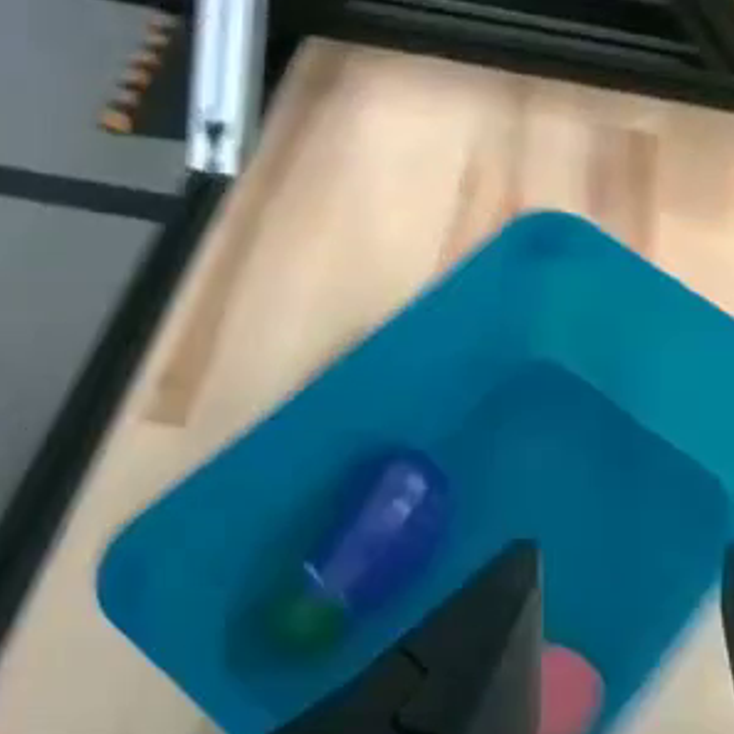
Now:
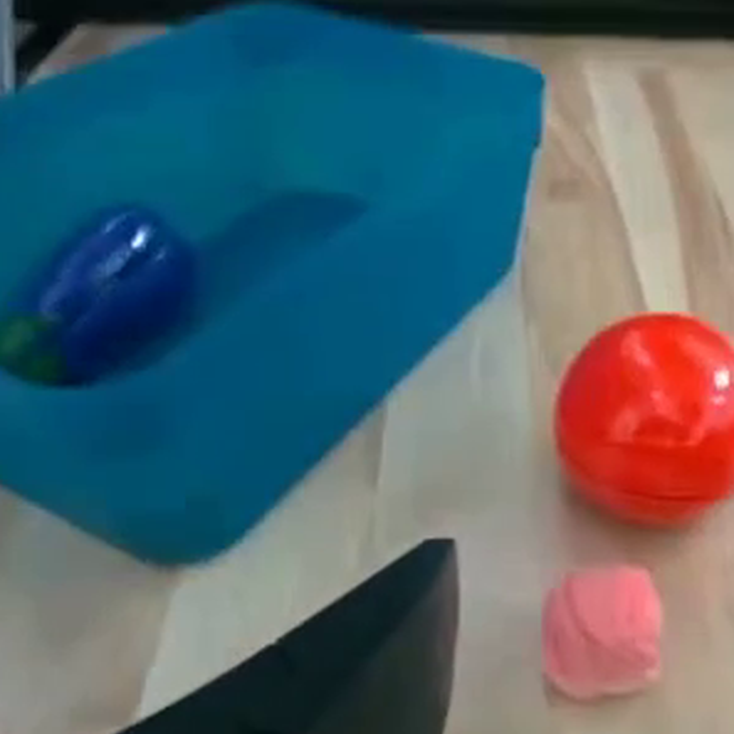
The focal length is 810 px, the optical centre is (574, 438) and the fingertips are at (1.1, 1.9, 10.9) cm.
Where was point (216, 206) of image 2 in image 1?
[463, 397]
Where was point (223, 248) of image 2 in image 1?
[465, 450]
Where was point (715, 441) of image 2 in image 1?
out of view
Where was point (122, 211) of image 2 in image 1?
[392, 459]
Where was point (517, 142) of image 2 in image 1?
out of view
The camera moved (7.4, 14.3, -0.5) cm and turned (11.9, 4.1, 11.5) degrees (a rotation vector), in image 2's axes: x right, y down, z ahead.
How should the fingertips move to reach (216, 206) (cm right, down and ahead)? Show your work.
Match in image 1: (463, 397)
Lens distortion: small
Without the rotation = (463, 397) rotated by (-11.9, -4.1, -11.5) degrees = (412, 596)
Disparity in y = 596 - 206 = 390 px
Pixels from centre = 596 - 438 = 158 px
Depth = (focal length * move down - pixels from centre * move ahead) / disparity = (810 * 14.3 - 158 * (-0.5)) / 390 = (11583 - (-79)) / 390 = 11662 / 390 = 29.9 cm
Right of the camera ≈ -13.4 cm
Down from the camera ≈ -8.7 cm
From the fingertips = (right, down, depth) - fingertips = (-13.4, -8.7, 29.9) - (1.1, 1.9, 10.9) = (-14.5, -10.6, 19.0) cm
Between the fingers? no
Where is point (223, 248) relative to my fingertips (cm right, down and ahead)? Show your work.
Match in image 1: (465, 450)
Lens distortion: small
Without the rotation = (465, 450) rotated by (-11.9, -4.1, -11.5) degrees = (424, 650)
Disparity in y = 650 - 248 = 402 px
Pixels from centre = 650 - 438 = 212 px
Depth = (focal length * move down - pixels from centre * move ahead) / disparity = (810 * 14.3 - 212 * (-0.5)) / 402 = (11583 - (-106)) / 402 = 11689 / 402 = 29.1 cm
Right of the camera = (x - centre x) * depth / focal length = (223 - 574) * 29.1 / 810 = -12.6 cm
Down from the camera = (y - centre y) * depth / focal length = (248 - 438) * 29.1 / 810 = -6.8 cm
From the fingertips = (right, down, depth) - fingertips = (-12.6, -6.8, 29.1) - (1.1, 1.9, 10.9) = (-13.7, -8.7, 18.2) cm
Between the fingers? no
